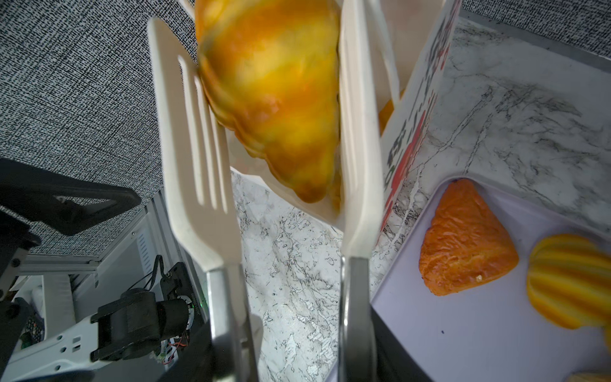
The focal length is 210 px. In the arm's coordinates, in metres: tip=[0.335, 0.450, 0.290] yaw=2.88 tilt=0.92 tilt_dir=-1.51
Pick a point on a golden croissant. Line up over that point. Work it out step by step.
Golden croissant: at (268, 60)
Going straight down, the gripper lands at: (362, 284)
Offset right in the image ≈ 0.011 m, ignoring height (the point only appears left of the landing spot because of the viewpoint)
Offset up in the image ≈ 0.079 m
Image right, in the arm's axes = (cos(yaw), sin(yaw)) = (cos(2.88), sin(2.88)) = (-0.966, 0.259)
Image up, in the arm's axes = (-sin(yaw), cos(yaw)) = (-0.259, -0.966)
Move = offset right × image right + offset up × image up = 0.011 × (-0.966, 0.259) + 0.079 × (-0.259, -0.966) = (-0.031, -0.073) m
Target = tip + move = (0.335, 0.450) + (-0.031, -0.073) = (0.304, 0.377) m
Distance to move = √((-0.031)² + (-0.073)²) = 0.079 m
Already lined up (within 0.02 m)? 0.079 ≥ 0.02, so no
